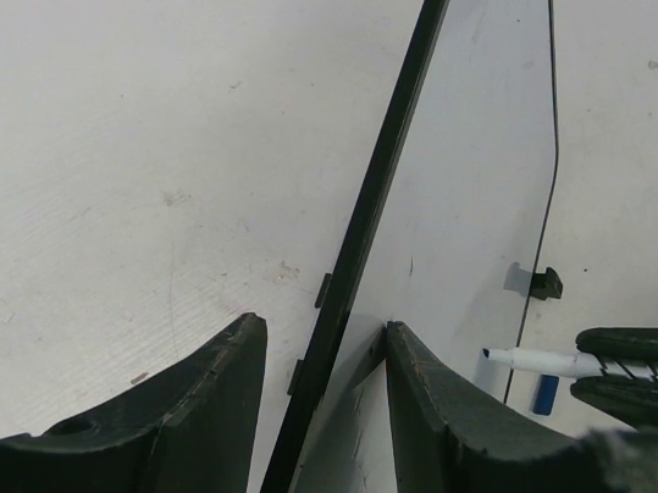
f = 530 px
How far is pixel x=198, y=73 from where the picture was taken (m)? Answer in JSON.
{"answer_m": 0.420}
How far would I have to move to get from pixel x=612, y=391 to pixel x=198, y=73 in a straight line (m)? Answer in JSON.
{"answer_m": 0.368}
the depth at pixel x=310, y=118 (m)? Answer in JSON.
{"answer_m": 0.426}
